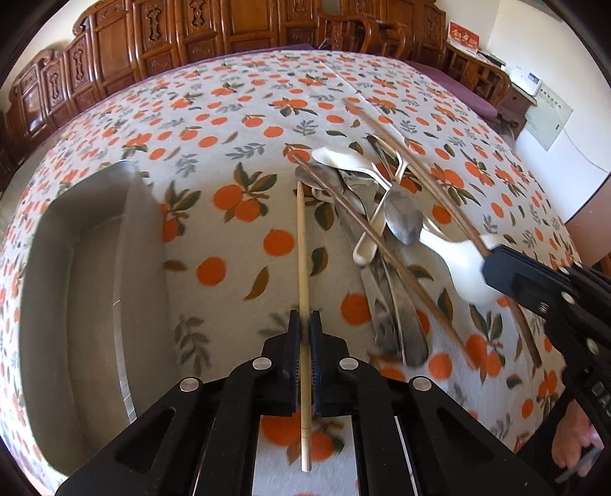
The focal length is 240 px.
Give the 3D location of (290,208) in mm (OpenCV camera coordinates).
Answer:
(-11, -38, 170)

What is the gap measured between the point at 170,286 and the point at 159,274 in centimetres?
1.2

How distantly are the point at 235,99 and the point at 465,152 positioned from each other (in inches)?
12.68

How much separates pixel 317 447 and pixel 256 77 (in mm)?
468

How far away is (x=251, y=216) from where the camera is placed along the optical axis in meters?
0.17

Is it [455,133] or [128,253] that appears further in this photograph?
[455,133]

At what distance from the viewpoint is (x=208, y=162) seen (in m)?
0.19

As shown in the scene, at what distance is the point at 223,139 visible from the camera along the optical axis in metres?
0.21

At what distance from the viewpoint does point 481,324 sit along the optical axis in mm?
134

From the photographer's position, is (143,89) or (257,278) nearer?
(257,278)

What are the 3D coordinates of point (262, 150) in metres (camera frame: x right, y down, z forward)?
(-0.041, -0.102, 0.202)

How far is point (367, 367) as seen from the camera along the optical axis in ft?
0.25

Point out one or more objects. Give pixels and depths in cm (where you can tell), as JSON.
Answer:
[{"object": "pale bamboo chopstick", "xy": [303, 244], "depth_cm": 15.5}, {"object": "steel tray", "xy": [88, 275]}, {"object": "orange-print tablecloth", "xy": [237, 115], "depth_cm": 23.5}]

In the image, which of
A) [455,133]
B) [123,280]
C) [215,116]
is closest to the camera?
[123,280]

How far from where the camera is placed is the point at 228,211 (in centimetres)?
16.7

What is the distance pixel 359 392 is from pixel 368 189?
0.14 m

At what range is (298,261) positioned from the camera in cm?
15.0

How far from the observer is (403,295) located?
0.14 meters
